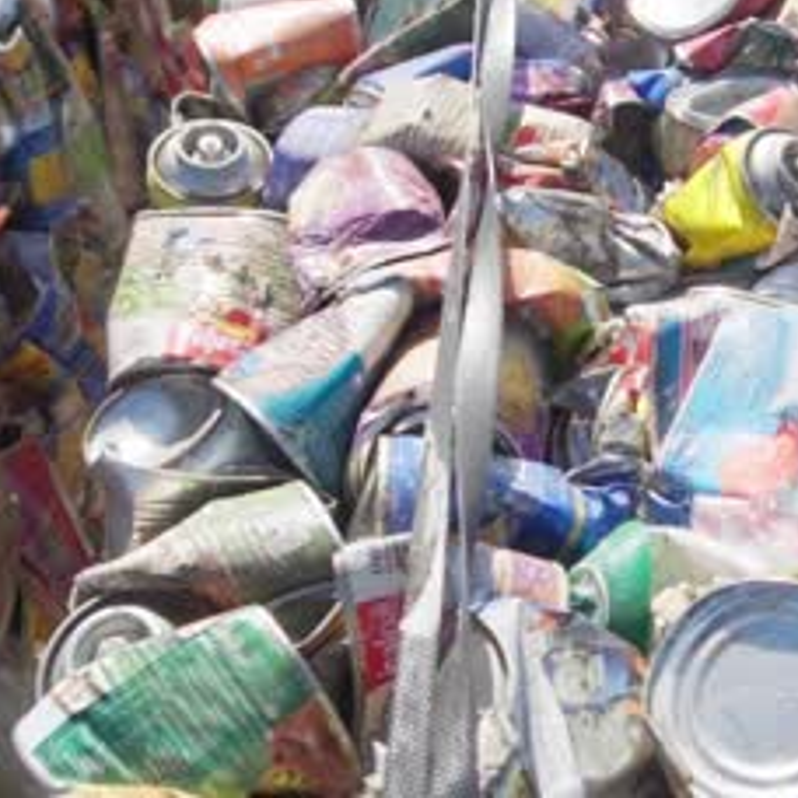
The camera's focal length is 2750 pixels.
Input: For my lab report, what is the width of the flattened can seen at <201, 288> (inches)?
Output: around 3.2 in
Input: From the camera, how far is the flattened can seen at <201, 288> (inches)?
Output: around 41.7 in
